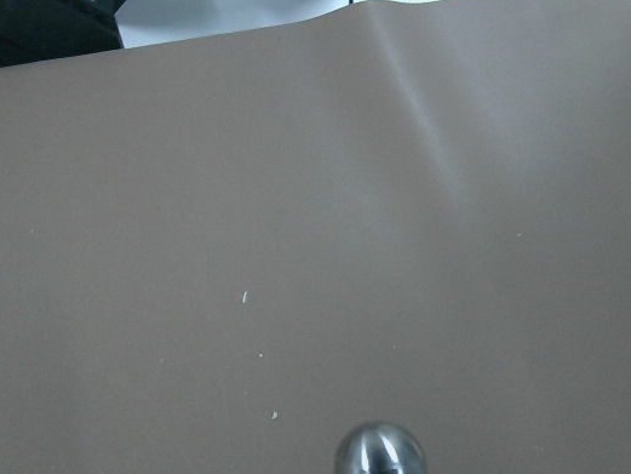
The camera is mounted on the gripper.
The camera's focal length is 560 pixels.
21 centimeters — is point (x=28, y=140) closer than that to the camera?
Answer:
no
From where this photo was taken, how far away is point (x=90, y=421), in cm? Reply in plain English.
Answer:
The distance between the lens and point (x=90, y=421) is 32.3 centimeters.
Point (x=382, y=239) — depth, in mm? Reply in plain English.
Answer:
Along the camera's viewing axis, point (x=382, y=239) is 385 millimeters out.
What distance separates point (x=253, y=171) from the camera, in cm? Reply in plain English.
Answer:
The distance between the lens and point (x=253, y=171) is 39.5 centimeters.
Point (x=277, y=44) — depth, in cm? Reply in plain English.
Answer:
Seen from the camera, point (x=277, y=44) lies at a depth of 44.0 centimeters.
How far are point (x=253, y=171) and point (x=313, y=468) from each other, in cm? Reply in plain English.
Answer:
distance from point (x=253, y=171) to point (x=313, y=468) is roughly 19.6 centimeters
